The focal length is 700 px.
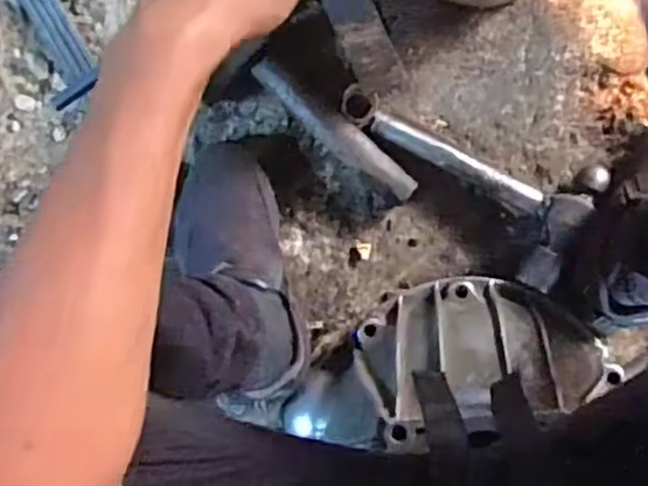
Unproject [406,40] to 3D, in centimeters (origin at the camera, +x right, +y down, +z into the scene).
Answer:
(9.1, -21.9, 72.7)

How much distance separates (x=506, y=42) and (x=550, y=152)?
12.8 centimetres

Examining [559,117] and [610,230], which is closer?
[610,230]

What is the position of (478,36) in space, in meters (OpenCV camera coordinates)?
(0.168, -0.223, 0.720)

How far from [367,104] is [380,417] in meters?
0.303

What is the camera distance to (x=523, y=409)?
1.393 ft

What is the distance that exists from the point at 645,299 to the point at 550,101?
0.762ft

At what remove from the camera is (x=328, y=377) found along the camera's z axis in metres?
0.699

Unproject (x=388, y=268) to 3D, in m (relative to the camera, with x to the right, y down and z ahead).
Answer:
(0.071, 0.023, 0.738)

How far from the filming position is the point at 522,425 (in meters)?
0.420

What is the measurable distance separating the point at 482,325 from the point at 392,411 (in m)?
0.118

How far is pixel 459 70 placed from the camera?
0.727 metres

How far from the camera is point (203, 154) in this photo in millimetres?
739

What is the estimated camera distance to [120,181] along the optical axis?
12.21 inches

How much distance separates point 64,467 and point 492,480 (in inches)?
9.13

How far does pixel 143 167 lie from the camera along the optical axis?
316 millimetres

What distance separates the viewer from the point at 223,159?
2.426 feet

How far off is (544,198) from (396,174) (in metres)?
0.150

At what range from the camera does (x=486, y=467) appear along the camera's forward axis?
42.1cm
